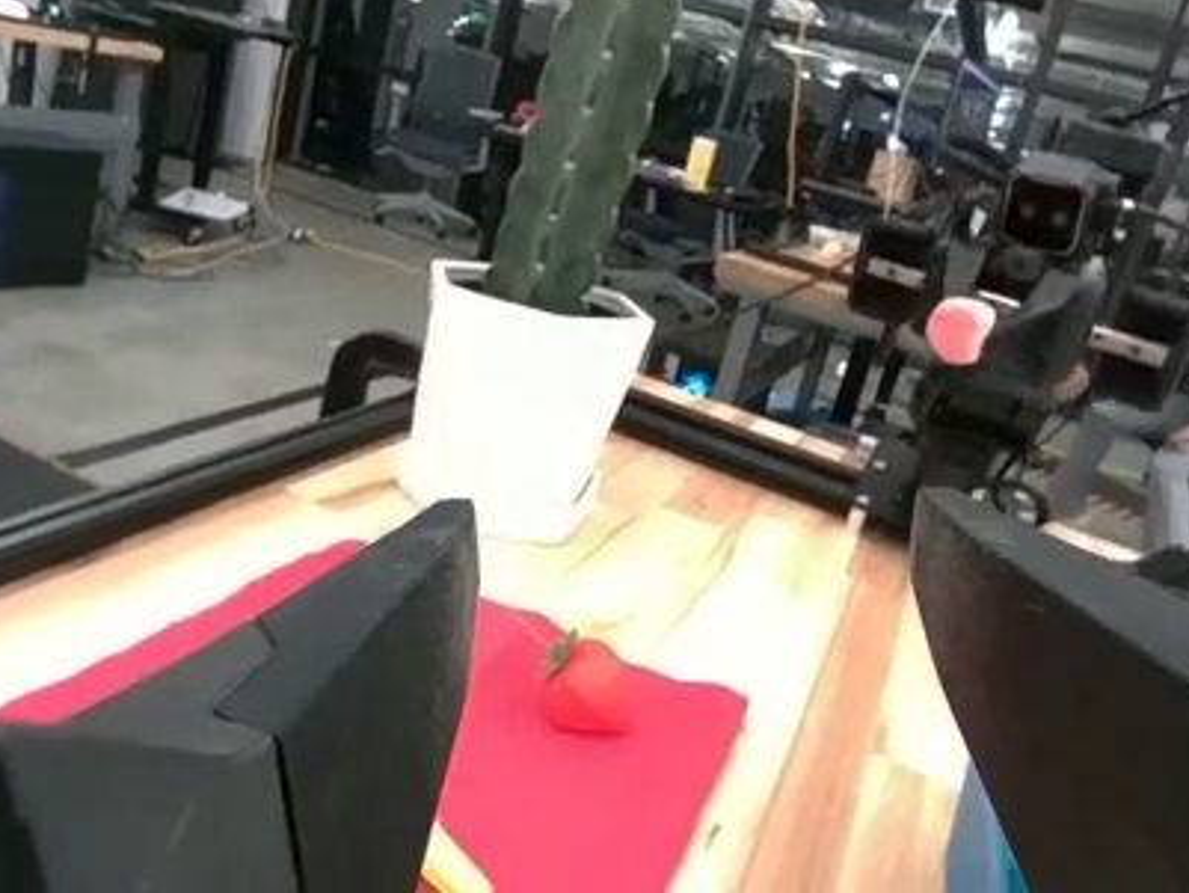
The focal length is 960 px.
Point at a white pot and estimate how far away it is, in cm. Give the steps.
Location: (523, 384)
Edges: (420, 387), (612, 427)
Apparent size = sqrt((612 - 420)**2 + (427 - 387)**2) = 196 px
Physical size ~ 11.8 cm
Depth = focal length * physical size / apparent size = 960 * 11.8 / 196 = 57.8 cm
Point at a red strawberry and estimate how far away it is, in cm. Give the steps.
Location: (588, 674)
Edges: (582, 731), (598, 640)
Apparent size = sqrt((598 - 582)**2 + (731 - 640)**2) = 92 px
Physical size ~ 3.8 cm
Depth = focal length * physical size / apparent size = 960 * 3.8 / 92 = 39.7 cm
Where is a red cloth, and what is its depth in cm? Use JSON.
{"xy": [570, 808], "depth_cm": 37.0}
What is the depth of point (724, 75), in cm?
479.4
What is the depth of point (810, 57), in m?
4.581
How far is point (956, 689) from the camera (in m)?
0.095
